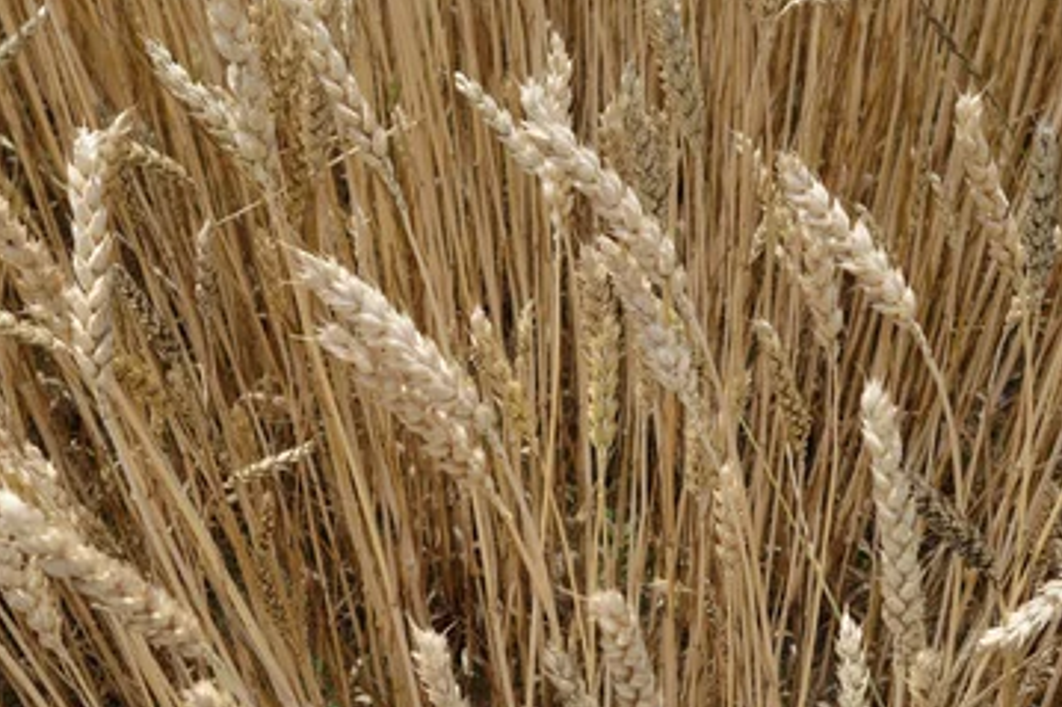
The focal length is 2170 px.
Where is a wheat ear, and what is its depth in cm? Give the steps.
Location: (894, 525)
Endpoints: (874, 380), (906, 667)
Size in the image = sqrt((906 - 874)^2 + (667 - 380)^2) = 289 px
Physical size ≈ 9.0 cm
Depth = focal length * physical size / size in the image = 2170 * 9.0 / 289 = 67.6 cm
